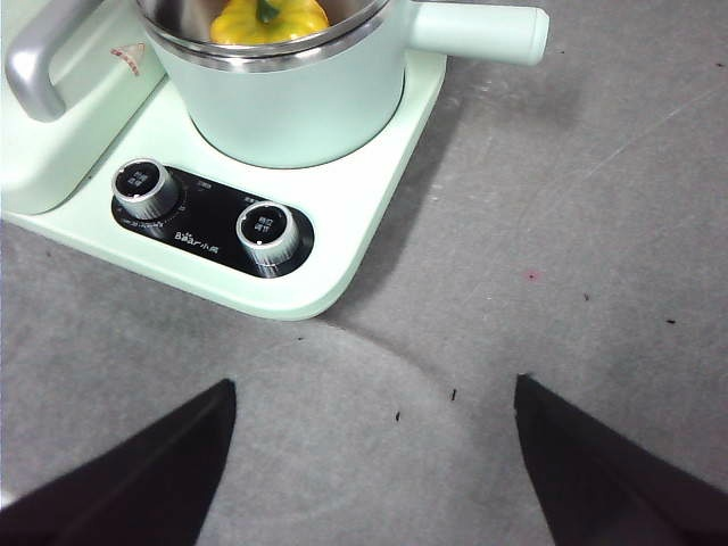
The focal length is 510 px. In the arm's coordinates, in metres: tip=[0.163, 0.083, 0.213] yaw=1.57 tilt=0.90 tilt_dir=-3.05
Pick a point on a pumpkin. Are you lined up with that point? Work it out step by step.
Pumpkin: at (267, 18)
Where the gripper would land if lowered vertically: (410, 496)
Error right in the image ≈ -0.074 m
Error up in the image ≈ 0.259 m
Image right, in the arm's axes = (cos(yaw), sin(yaw)) = (cos(1.57), sin(1.57)) = (0.001, 1.000)
Image up, in the arm's axes = (-sin(yaw), cos(yaw)) = (-1.000, 0.001)
Move = error right * image right + error up * image up = -0.074 * (0.001, 1.000) + 0.259 * (-1.000, 0.001) = (-0.259, -0.074) m
New position = tip + move = (0.163, 0.083) + (-0.259, -0.074) = (-0.096, 0.009) m
Distance to move = sqrt((-0.259)^2 + (-0.074)^2) = 0.269 m
Lined up (within 0.02 m)? 0.269 >= 0.02, so no
